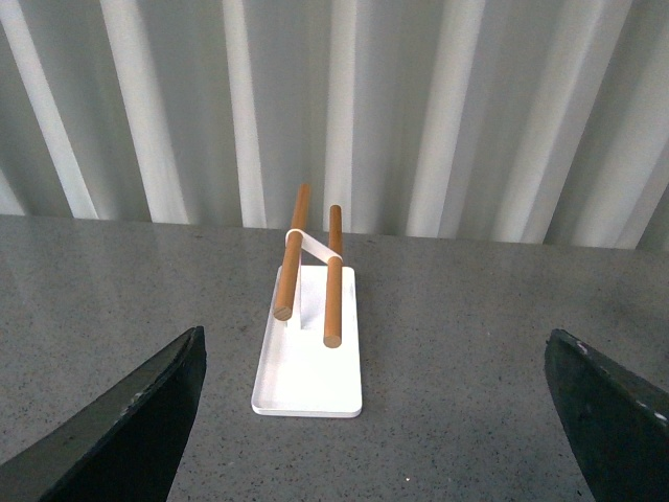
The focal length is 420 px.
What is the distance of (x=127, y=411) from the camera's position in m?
0.069

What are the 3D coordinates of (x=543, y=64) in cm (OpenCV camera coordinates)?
(29.3, -27.1, 58.1)

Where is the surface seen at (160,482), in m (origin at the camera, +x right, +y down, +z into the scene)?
(-0.034, 0.044, 0.080)

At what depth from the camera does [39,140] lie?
669mm

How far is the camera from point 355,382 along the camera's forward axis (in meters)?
0.432

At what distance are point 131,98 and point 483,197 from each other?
22.44 inches

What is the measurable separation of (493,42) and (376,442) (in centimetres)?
51.7

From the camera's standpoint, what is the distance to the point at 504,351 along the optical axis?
48.5 centimetres

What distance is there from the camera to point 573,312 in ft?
1.832

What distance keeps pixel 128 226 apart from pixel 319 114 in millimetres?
383

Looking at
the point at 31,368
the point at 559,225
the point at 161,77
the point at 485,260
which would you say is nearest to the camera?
the point at 31,368

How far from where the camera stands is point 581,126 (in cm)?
61.5

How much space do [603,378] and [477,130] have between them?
0.604 m

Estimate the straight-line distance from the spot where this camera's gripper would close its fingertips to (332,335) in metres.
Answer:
0.235

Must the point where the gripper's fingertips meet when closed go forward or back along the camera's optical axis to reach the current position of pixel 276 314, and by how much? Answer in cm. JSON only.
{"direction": "forward", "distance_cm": 22.2}

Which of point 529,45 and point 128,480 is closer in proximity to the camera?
point 128,480

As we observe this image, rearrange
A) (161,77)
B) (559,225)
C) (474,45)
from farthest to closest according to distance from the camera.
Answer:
(559,225)
(161,77)
(474,45)

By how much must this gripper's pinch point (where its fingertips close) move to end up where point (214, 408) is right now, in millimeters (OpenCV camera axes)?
(-124, 124, 298)

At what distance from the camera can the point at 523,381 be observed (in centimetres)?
44.6

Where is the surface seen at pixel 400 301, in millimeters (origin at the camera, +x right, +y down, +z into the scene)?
(89, 60, 561)

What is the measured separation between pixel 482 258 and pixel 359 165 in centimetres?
24.9

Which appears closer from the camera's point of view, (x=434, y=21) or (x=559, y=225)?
(x=434, y=21)

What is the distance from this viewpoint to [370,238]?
0.714m

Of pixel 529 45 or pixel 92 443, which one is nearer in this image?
pixel 92 443

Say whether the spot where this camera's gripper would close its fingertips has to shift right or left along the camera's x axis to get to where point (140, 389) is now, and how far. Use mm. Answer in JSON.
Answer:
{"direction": "left", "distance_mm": 44}

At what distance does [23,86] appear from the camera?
61.5cm

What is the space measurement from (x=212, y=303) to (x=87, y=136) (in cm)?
36.1
